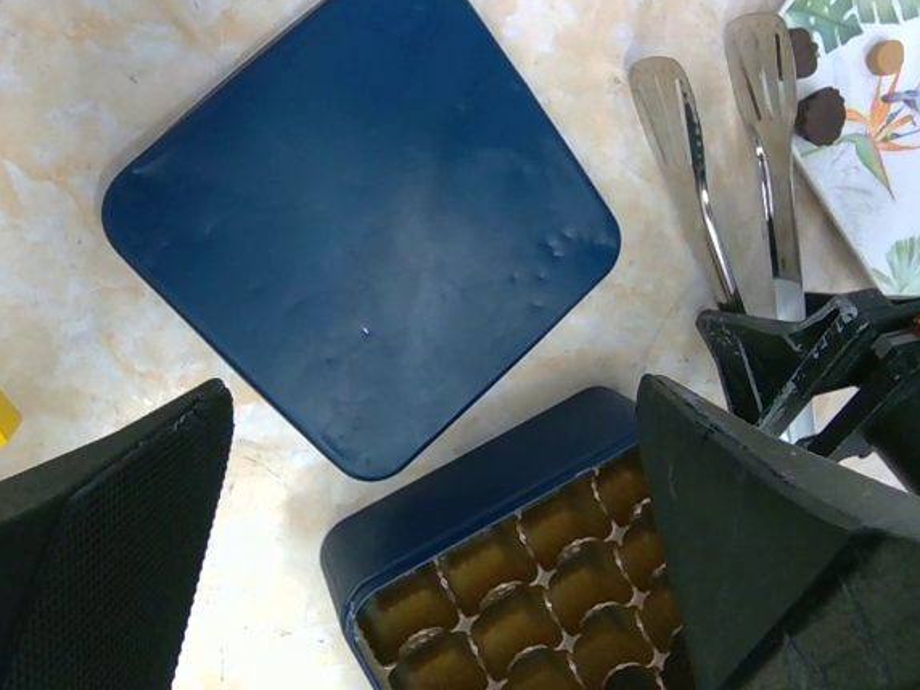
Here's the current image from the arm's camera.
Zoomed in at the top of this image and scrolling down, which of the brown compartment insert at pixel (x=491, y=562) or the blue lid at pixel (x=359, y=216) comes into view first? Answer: the blue lid
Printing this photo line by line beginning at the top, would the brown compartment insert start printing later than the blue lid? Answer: yes
